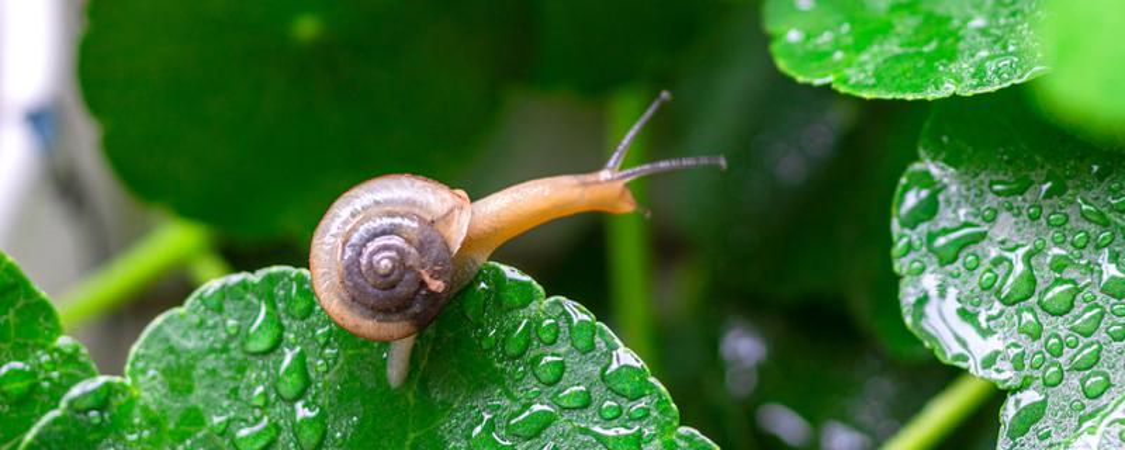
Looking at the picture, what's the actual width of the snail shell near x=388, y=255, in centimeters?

Probably around 1.3 cm.

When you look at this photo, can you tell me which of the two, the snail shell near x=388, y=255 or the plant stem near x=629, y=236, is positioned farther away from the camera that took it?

The plant stem is farther.

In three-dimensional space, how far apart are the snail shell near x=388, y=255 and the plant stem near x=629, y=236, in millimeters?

Roughly 55 mm in a straight line.

